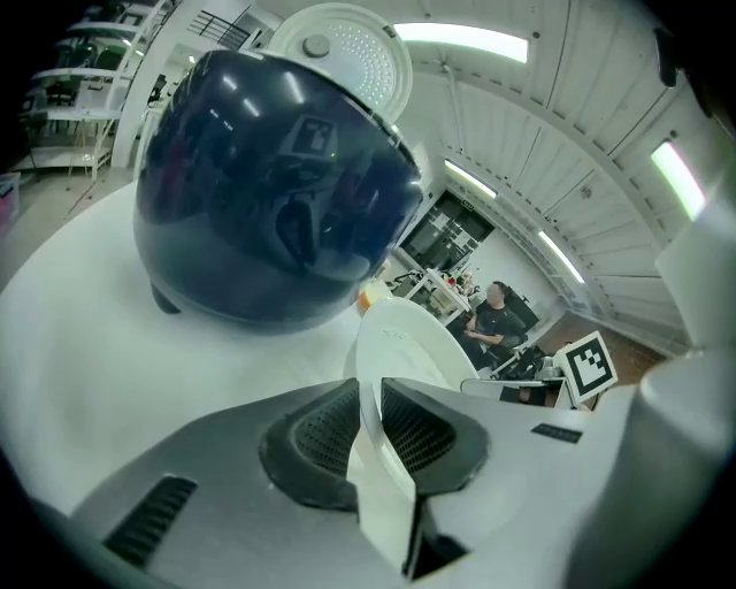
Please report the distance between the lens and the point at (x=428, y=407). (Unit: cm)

Its depth is about 6.8 cm.

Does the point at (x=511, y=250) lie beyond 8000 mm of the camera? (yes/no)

No.

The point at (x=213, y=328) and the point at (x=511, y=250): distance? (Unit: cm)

I get 517.5 cm.

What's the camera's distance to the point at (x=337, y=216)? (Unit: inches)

Looks like 3.8 in.

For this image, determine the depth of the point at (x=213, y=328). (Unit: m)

It's roughly 0.137 m from the lens.

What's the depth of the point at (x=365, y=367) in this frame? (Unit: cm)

I'd say 11.3 cm.

